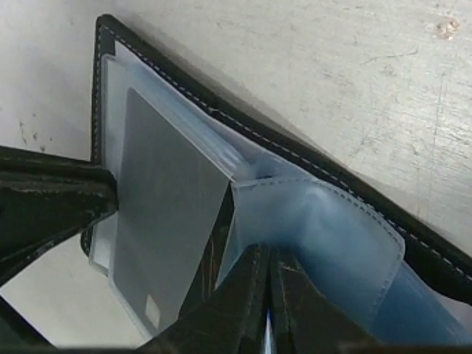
distance from fingertips to the grey card at pixel <163, 200> (centimetres)	4.1
the holder at pixel <461, 275> lateral displacement (centimetres)	right: 4.1
the holder at pixel <461, 275> distance from viewpoint (centimetres)	11.4
